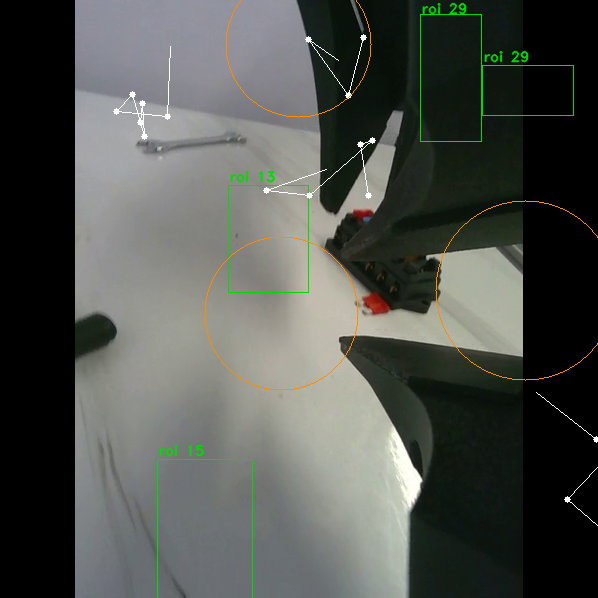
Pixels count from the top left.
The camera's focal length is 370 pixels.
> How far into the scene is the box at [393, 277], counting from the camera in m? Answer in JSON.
{"result_m": 0.266}
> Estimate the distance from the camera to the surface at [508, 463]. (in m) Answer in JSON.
{"result_m": 0.048}
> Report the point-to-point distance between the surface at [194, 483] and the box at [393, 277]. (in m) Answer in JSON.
{"result_m": 0.186}
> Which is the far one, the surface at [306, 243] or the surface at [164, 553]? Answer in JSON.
{"result": "surface at [306, 243]"}
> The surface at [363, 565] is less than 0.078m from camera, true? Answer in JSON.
{"result": false}
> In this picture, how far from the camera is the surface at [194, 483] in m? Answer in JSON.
{"result_m": 0.146}
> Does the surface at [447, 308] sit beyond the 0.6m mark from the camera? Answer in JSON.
{"result": false}
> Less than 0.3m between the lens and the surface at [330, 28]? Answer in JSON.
{"result": true}
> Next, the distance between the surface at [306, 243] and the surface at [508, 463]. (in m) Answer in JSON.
{"result_m": 0.286}
